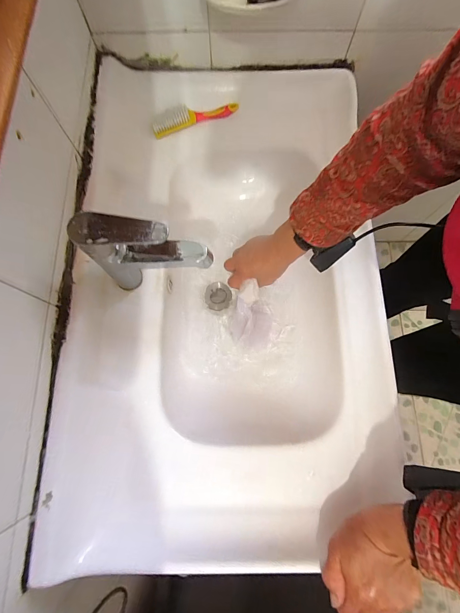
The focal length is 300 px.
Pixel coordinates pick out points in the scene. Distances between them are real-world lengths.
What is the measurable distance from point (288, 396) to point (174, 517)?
0.819 ft

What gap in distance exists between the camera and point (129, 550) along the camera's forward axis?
1.199 feet

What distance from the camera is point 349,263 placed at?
48.1cm

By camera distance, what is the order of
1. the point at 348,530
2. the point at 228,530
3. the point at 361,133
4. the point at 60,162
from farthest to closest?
1. the point at 60,162
2. the point at 228,530
3. the point at 348,530
4. the point at 361,133

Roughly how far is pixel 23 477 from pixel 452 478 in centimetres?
48.8

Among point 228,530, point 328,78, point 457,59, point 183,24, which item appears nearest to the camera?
point 457,59

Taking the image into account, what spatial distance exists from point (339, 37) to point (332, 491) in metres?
0.740

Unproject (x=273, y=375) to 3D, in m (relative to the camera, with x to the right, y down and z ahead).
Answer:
(0.080, 0.128, 0.548)

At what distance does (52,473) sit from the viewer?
0.369 m

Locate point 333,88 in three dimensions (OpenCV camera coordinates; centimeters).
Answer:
(20.2, -42.5, 57.8)

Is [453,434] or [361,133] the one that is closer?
[361,133]

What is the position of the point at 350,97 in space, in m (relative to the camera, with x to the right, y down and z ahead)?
(0.235, -0.408, 0.578)

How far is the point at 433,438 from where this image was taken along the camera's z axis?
102.9cm

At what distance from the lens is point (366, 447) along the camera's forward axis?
42.6 centimetres

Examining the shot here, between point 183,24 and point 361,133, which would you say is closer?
point 361,133

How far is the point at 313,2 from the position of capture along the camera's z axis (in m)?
0.464

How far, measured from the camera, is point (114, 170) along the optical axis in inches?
20.35

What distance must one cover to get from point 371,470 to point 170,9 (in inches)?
30.23

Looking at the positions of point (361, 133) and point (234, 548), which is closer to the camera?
point (361, 133)

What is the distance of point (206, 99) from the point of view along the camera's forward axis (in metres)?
0.575

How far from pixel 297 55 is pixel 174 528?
798 mm

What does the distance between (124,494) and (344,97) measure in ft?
2.554

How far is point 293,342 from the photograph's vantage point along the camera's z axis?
22.21 inches
